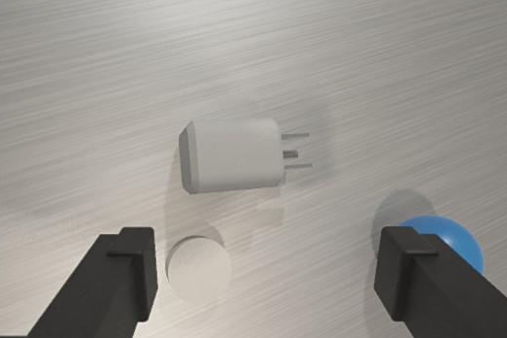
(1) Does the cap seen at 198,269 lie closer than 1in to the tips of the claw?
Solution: nope
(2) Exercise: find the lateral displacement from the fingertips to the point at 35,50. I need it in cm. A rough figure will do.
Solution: left: 9
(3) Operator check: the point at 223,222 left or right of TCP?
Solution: left
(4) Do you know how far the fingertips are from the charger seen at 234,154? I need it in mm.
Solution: 44
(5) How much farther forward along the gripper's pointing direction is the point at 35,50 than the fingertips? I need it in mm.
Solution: 63
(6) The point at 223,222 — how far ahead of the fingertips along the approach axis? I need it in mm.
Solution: 55
